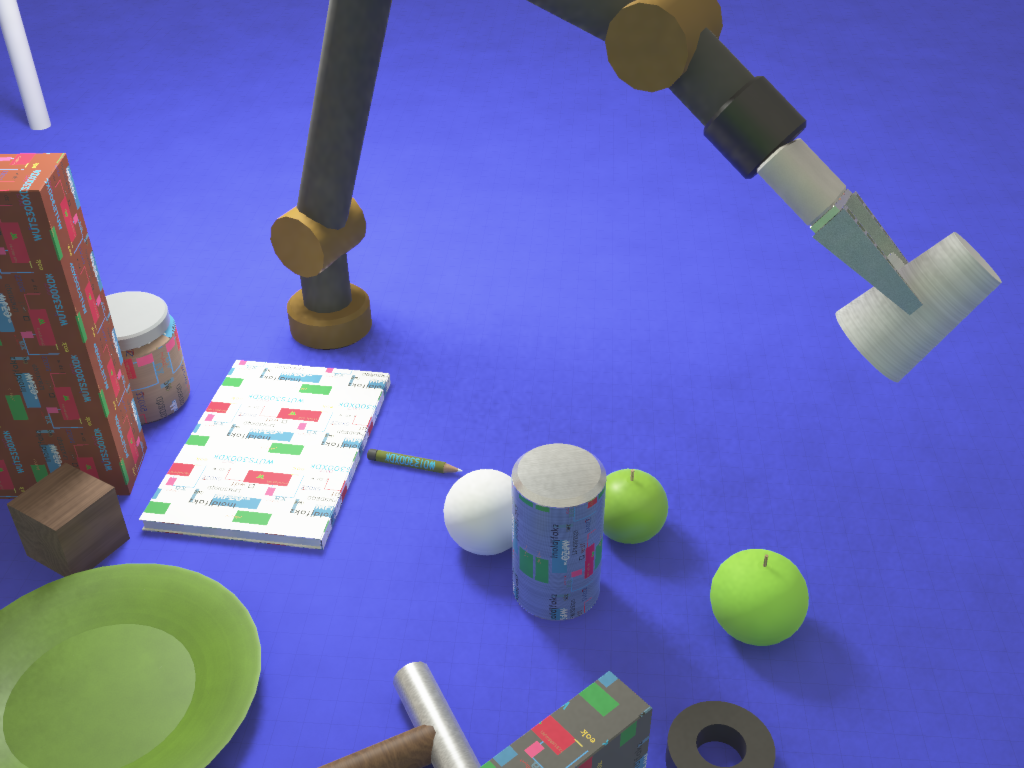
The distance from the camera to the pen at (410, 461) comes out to 36.7 in.
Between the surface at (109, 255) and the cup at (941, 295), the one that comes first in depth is the cup at (941, 295).
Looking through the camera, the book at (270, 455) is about 36.8 in away.
